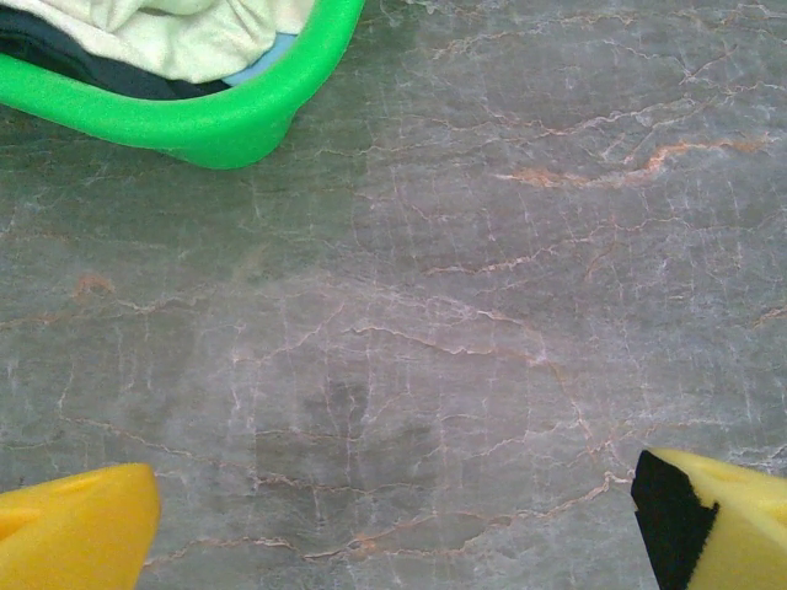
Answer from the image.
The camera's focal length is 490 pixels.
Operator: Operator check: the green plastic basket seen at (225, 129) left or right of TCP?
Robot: left
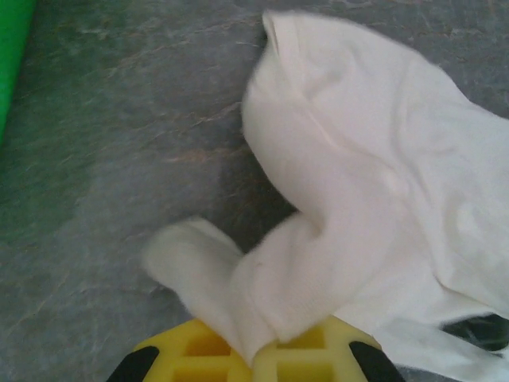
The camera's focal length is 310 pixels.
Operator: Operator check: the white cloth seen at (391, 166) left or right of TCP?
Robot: right
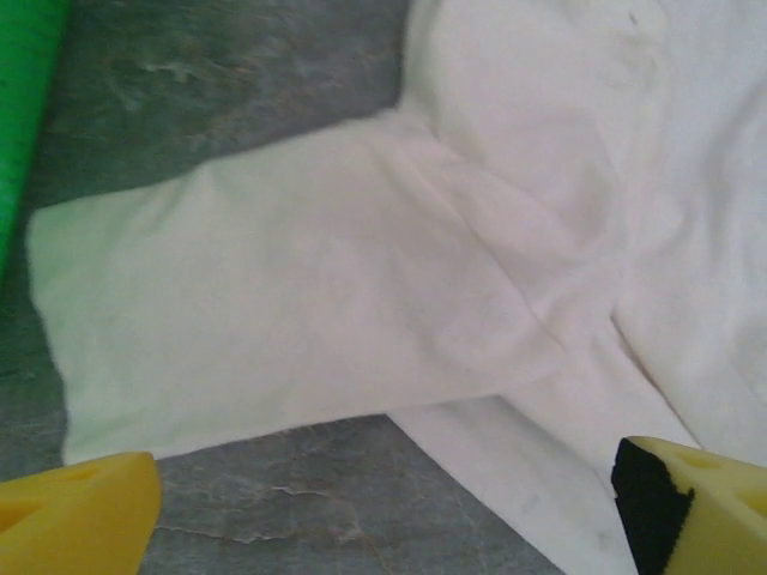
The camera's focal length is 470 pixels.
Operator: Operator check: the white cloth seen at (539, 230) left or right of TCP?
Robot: right
